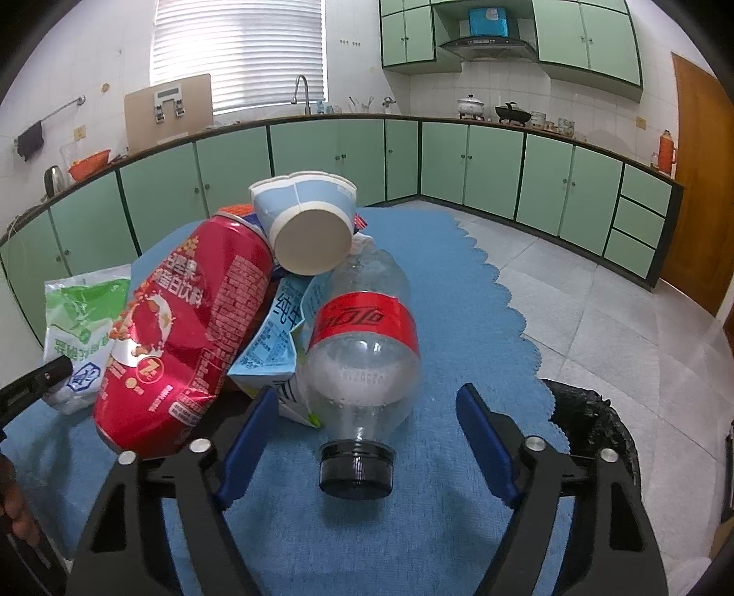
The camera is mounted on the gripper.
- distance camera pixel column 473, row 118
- about 184 centimeters
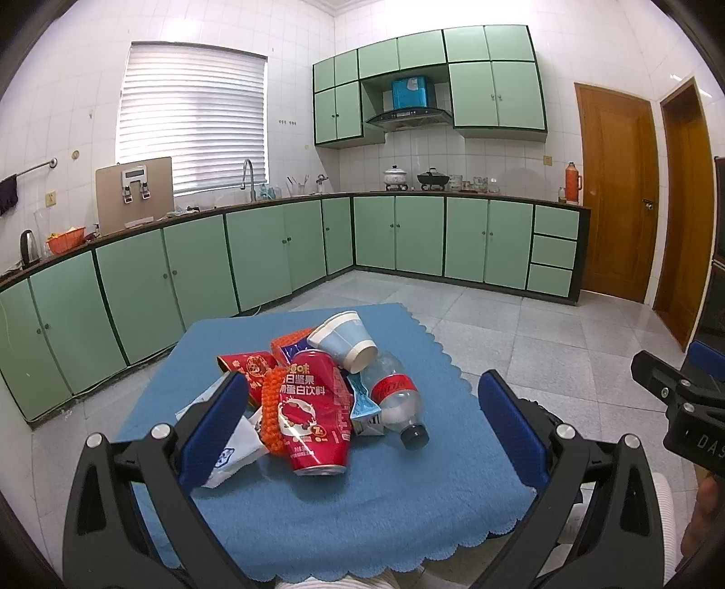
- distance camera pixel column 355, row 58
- about 210 centimeters
